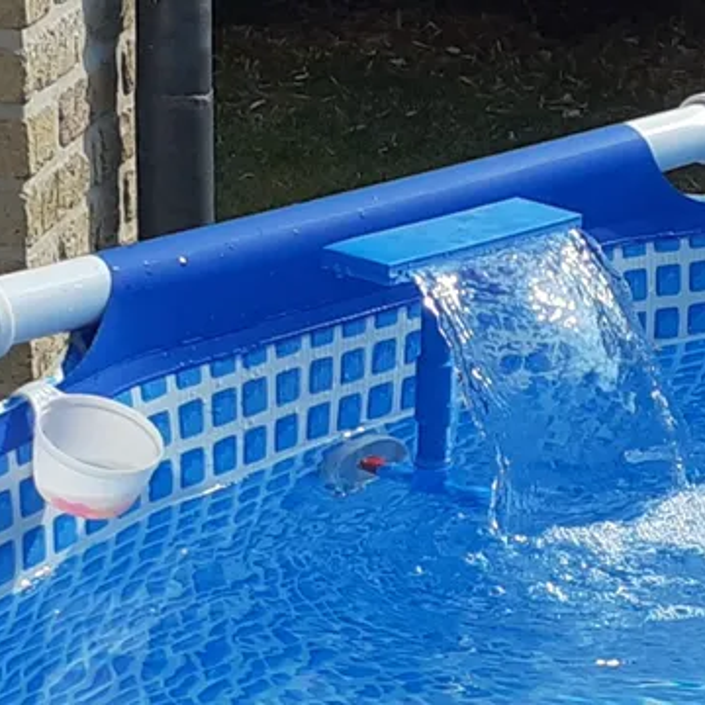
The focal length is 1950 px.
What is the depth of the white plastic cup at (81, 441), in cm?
229.7
